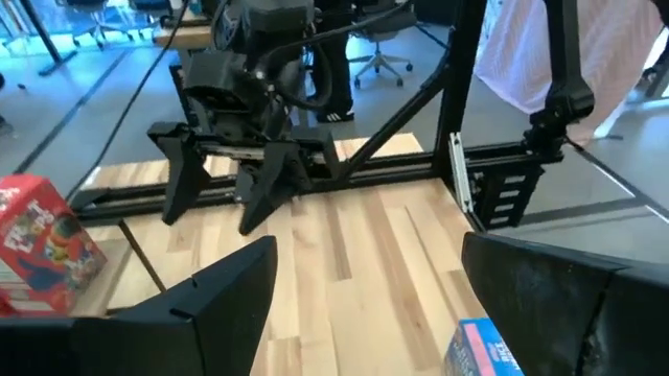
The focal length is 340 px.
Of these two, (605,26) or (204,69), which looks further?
(605,26)

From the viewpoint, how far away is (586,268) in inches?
2.54

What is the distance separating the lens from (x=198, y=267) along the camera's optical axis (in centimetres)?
56.1

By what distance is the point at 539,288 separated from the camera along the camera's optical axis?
0.071 meters

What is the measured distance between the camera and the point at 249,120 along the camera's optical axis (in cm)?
30.5

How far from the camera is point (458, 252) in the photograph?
577 millimetres

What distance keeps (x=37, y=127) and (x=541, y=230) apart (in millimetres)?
3655

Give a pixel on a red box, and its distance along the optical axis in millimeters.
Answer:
[42, 245], 300 millimeters

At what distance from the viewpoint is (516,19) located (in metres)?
2.955

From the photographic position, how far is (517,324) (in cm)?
8.0

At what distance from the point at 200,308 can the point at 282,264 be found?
517 millimetres

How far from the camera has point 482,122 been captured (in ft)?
8.941

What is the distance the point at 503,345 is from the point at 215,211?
540 mm

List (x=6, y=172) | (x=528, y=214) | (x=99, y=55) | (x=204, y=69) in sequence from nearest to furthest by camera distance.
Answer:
1. (x=204, y=69)
2. (x=528, y=214)
3. (x=6, y=172)
4. (x=99, y=55)

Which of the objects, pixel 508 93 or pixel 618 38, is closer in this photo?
pixel 618 38

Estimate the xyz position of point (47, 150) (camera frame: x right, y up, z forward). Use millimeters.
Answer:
(-2058, 286, 2370)

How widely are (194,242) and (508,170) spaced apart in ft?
2.205

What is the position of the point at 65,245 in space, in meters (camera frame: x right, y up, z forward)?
(-0.264, -0.053, 0.324)
